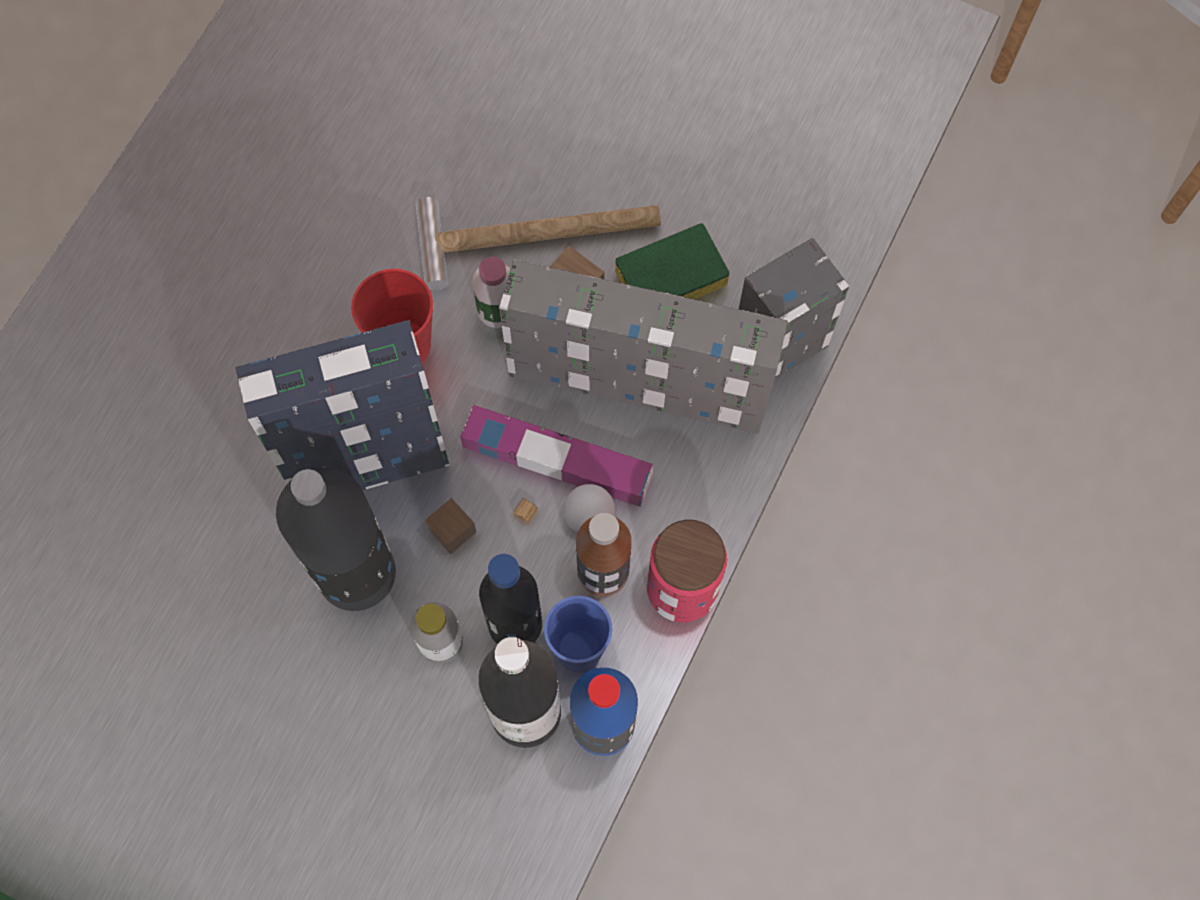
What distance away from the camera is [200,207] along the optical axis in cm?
187.5

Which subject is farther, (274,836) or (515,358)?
(515,358)

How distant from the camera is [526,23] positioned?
196.3cm

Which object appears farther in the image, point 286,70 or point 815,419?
point 815,419

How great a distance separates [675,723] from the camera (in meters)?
2.338

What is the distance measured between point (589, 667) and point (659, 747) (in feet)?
2.316

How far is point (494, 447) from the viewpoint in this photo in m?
1.735

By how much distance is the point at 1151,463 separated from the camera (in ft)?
8.128

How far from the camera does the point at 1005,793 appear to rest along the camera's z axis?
230.5 centimetres

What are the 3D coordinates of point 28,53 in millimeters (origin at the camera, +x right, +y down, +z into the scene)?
(-1000, -694, 2725)

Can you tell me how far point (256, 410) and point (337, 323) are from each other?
0.358 metres

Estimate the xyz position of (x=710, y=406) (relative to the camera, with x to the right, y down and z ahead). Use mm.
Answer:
(123, -49, 1738)

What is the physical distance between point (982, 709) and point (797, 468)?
465mm

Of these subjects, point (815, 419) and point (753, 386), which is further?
point (815, 419)

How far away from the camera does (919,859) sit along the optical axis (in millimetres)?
2273

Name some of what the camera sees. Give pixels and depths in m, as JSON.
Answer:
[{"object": "jar", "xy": [686, 570], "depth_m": 1.577}, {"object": "block", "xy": [525, 511], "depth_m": 1.728}]

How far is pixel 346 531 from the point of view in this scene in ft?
4.873

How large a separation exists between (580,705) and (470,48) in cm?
87.8
